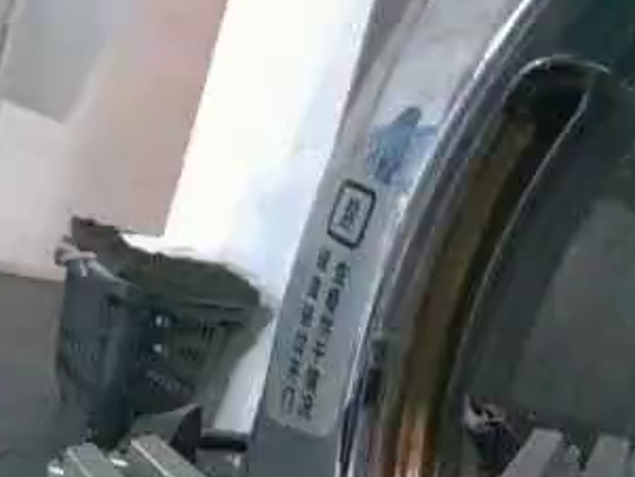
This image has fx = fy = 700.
Query: I want to know how far the spot at pixel column 560, row 60 is from the camera. No need to be exact.
Result: 23cm
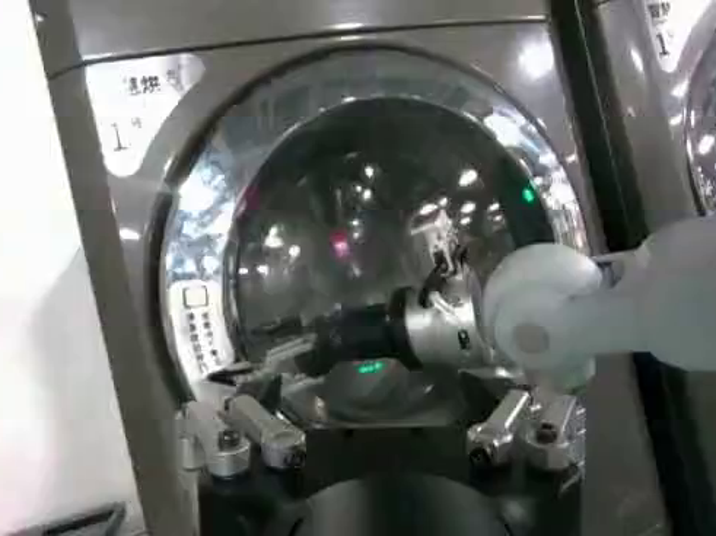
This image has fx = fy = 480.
Query: I want to know how far the spot at pixel column 325, row 42 is from the camera. No need to be exact.
Result: 59cm
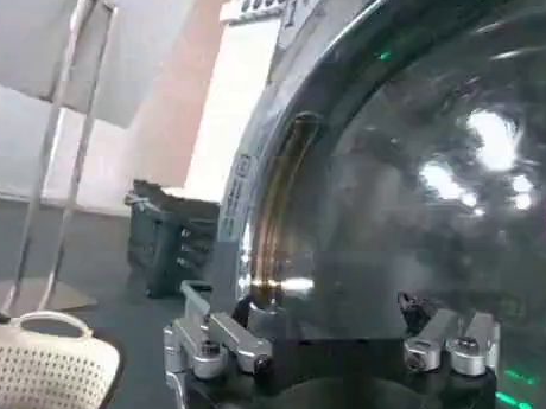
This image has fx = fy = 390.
Query: I want to know how far the spot at pixel column 23, row 301 is from the camera. No need to be exact.
Result: 138cm
